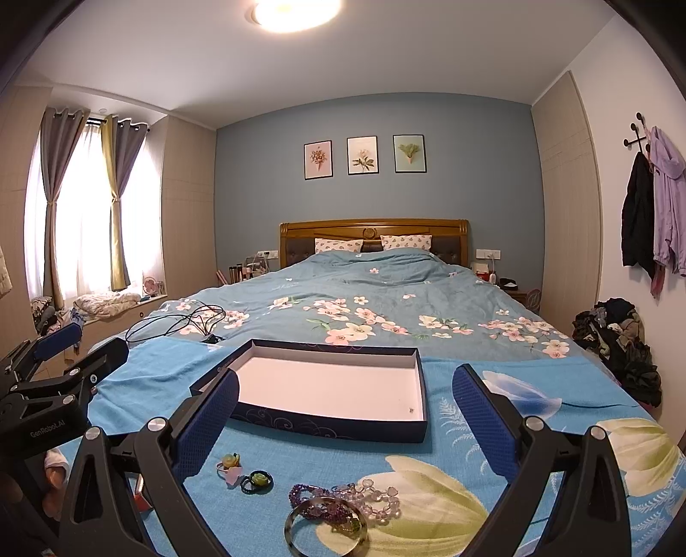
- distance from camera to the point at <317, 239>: 240 centimeters
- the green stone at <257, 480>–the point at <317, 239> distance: 233 centimeters
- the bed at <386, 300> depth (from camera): 112 centimeters
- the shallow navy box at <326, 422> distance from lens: 25 centimeters
